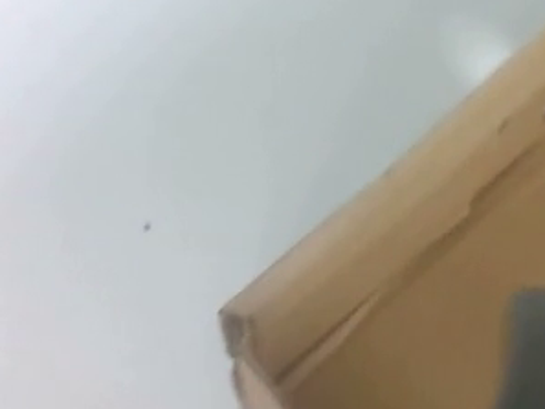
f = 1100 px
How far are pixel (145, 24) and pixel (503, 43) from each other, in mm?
164
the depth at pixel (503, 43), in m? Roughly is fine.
0.50
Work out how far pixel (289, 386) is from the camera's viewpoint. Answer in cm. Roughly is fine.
44
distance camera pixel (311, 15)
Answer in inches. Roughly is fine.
20
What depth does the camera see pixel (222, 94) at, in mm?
492
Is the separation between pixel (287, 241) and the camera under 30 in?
yes
